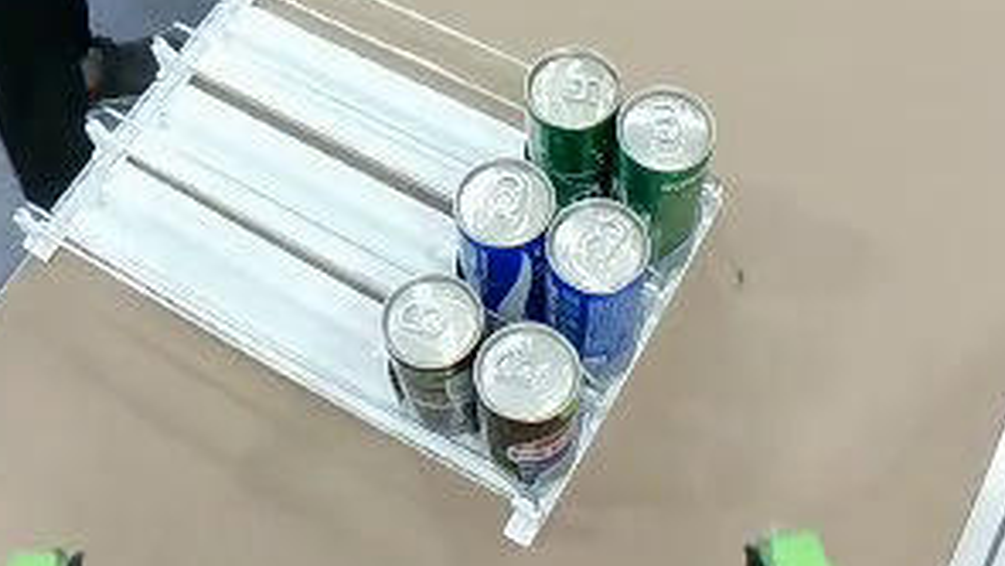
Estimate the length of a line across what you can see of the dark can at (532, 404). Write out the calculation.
True span ~ 4.8 cm
Edge pixels: (482, 404), (580, 404)
Span in the image = 580 - 482 = 98 px
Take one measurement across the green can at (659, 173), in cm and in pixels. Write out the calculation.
True span ~ 4.5 cm
Edge pixels: (618, 173), (703, 173)
Span in the image = 703 - 618 = 85 px
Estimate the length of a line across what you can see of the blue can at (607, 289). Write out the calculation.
True span ~ 4.7 cm
Edge pixels: (546, 289), (642, 289)
Span in the image = 642 - 546 = 96 px
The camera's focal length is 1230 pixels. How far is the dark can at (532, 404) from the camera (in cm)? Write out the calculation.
Distance = focal length * true span / span in the image = 1230 * 4.8 / 98 = 60.2 cm
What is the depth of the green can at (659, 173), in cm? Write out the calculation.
Distance = focal length * true span / span in the image = 1230 * 4.5 / 85 = 65.1 cm
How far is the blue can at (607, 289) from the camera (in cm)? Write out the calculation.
Distance = focal length * true span / span in the image = 1230 * 4.7 / 96 = 60.2 cm
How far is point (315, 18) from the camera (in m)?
0.855
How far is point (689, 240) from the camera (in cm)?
71.8
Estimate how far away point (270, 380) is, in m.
0.728
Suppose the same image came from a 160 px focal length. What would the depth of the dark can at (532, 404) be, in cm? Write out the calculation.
Distance = focal length * true span / span in the image = 160 * 4.8 / 98 = 7.8 cm
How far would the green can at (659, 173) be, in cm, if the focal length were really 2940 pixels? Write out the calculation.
Distance = focal length * true span / span in the image = 2940 * 4.5 / 85 = 155.6 cm
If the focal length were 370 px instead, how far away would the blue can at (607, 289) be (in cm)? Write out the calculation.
Distance = focal length * true span / span in the image = 370 * 4.7 / 96 = 18.1 cm
